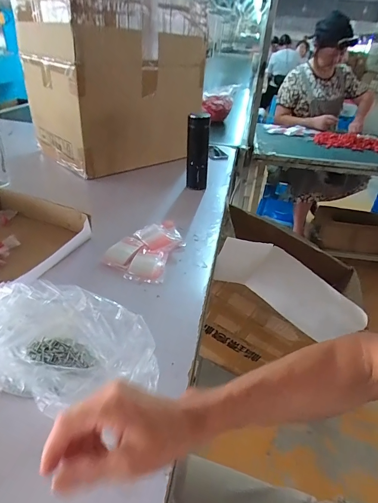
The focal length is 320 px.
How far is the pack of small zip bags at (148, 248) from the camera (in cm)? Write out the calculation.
Edges: (166, 221), (131, 279)
True size ≈ 15.1 cm
Size in pixels = √((166 - 131)² + (279 - 221)²) = 68 px
Distance = focal length · true size / size in pixels = 320 · 15.1 / 68 = 71.1 cm
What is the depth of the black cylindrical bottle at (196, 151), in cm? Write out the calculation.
Edges: (199, 113), (195, 190)
True size ≈ 23.3 cm
Size in pixels = √((199 - 195)² + (190 - 113)²) = 77 px
Distance = focal length · true size / size in pixels = 320 · 23.3 / 77 = 96.8 cm
